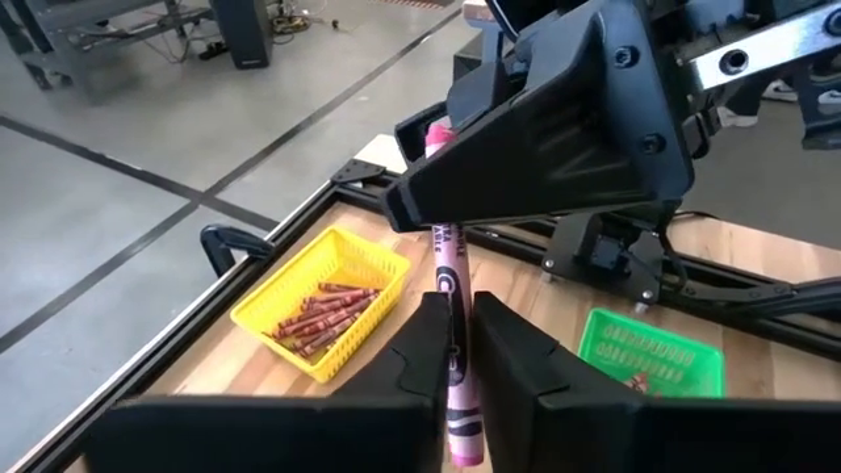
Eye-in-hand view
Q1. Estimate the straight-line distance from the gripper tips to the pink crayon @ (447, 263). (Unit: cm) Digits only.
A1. 1.6

